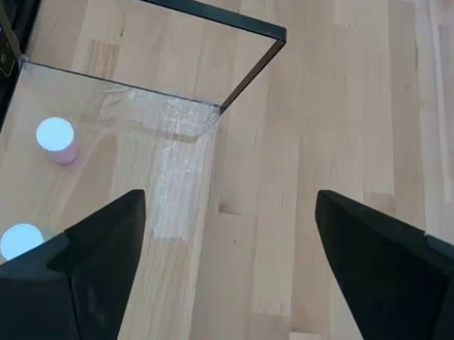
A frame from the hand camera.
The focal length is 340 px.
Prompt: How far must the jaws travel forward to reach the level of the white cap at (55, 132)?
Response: 141 millimeters

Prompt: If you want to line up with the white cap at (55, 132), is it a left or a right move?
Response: left

